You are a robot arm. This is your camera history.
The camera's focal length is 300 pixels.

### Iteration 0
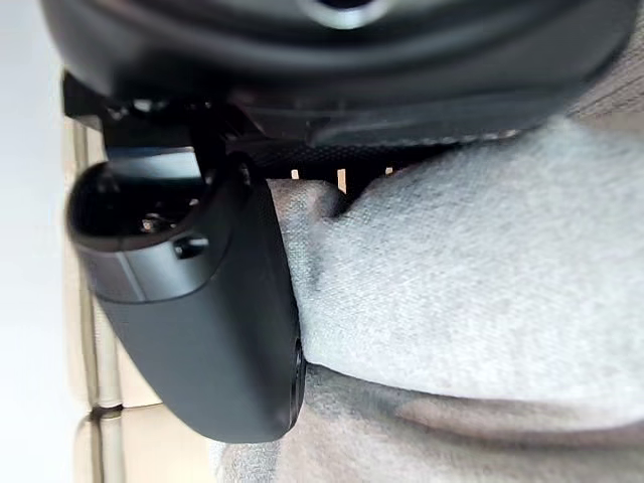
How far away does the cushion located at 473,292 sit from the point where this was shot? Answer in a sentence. Measured from the camera, the cushion located at 473,292 is 0.074 metres away.
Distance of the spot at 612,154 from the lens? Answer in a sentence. The distance from the camera to the spot at 612,154 comes out to 0.066 metres.

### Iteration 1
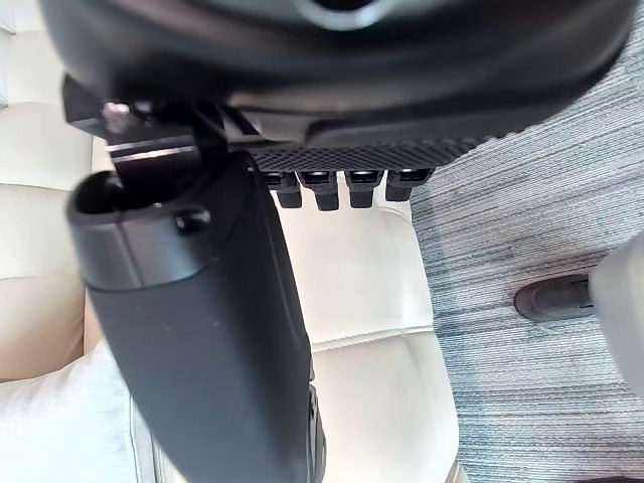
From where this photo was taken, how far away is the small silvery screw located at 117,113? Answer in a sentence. Looking through the camera, the small silvery screw located at 117,113 is about 0.047 metres away.
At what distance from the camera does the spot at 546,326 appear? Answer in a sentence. The distance from the camera to the spot at 546,326 is 0.510 metres.
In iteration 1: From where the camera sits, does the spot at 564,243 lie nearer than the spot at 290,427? No
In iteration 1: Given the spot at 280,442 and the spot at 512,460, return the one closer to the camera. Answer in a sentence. Between the spot at 280,442 and the spot at 512,460, the lens is nearest to the spot at 280,442.
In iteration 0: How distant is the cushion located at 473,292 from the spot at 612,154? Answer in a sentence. A string stretched from the spot at 612,154 to the cushion located at 473,292 would measure 0.042 metres.
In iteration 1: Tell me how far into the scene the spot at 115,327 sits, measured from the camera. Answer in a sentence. The spot at 115,327 sits 0.047 metres from the camera.
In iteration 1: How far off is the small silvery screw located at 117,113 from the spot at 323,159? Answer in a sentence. The direct distance between the spot at 323,159 and the small silvery screw located at 117,113 works out to 0.042 metres.
